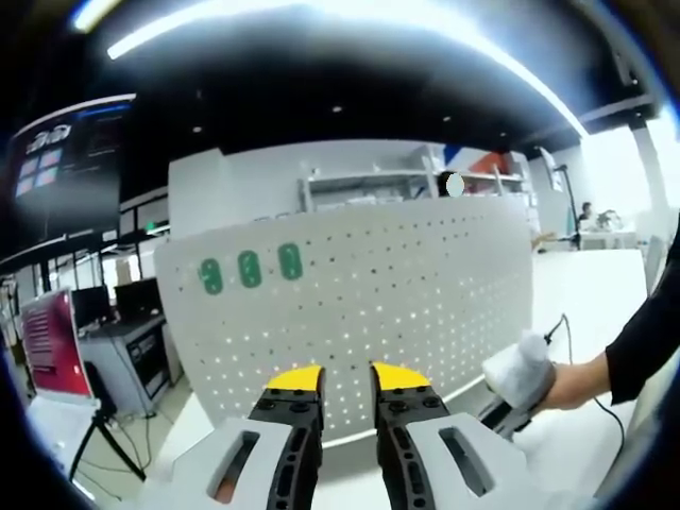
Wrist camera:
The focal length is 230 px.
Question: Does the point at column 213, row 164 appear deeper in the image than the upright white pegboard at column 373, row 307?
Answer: yes

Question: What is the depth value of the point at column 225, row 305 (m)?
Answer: 0.250 meters

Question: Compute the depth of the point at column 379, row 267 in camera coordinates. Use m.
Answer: 0.299 meters

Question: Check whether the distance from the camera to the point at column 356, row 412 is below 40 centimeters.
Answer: yes

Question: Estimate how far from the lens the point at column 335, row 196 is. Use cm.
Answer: 268.6 centimeters

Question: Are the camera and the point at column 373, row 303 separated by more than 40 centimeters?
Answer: no

